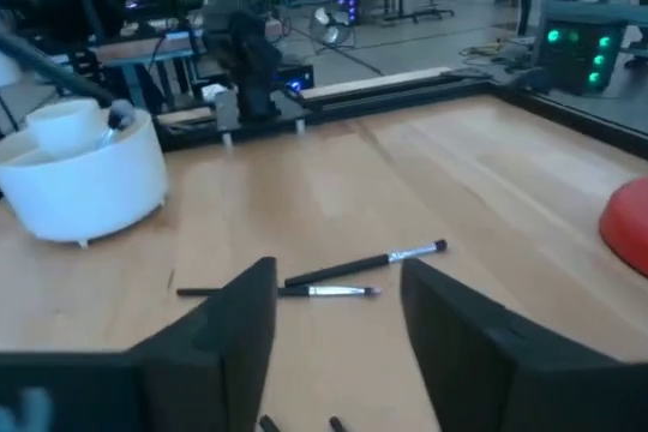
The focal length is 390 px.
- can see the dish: Yes
